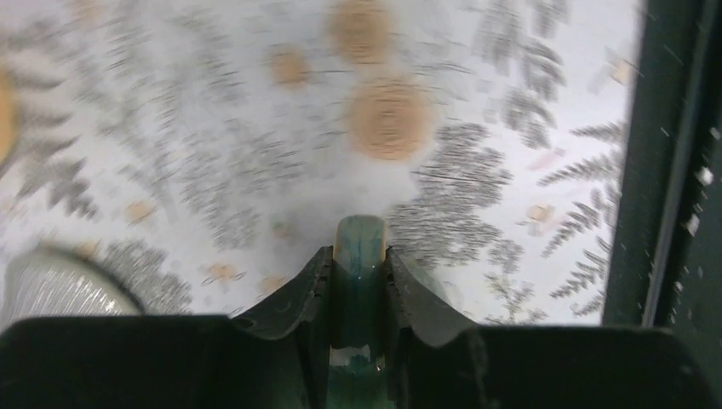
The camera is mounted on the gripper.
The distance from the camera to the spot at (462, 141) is 17.9 centimetres.
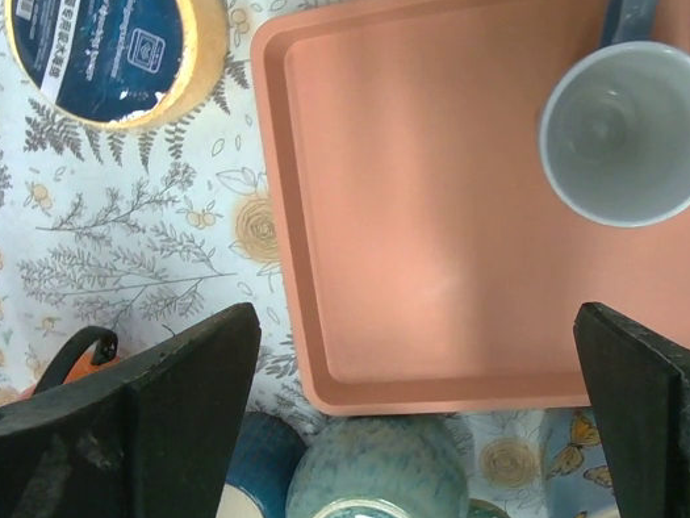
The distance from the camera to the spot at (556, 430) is 32.2 centimetres.
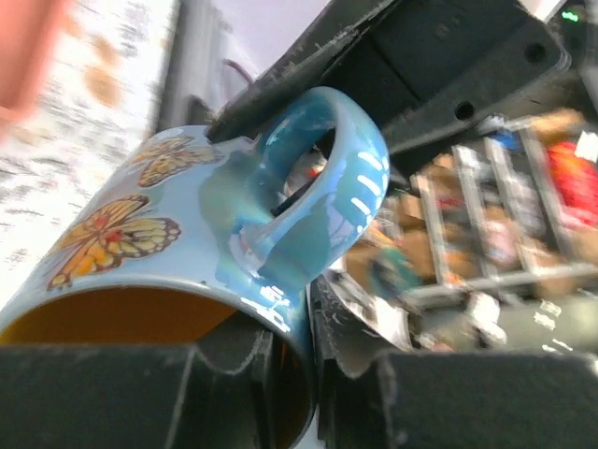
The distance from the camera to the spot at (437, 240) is 353.0 centimetres.
